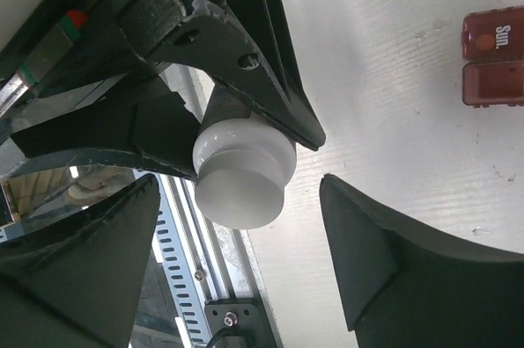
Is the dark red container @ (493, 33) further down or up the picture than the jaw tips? Up
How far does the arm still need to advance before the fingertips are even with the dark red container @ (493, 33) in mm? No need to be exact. 97 millimetres
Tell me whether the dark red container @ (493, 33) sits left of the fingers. No
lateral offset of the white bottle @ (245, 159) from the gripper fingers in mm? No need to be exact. Right: 2 millimetres
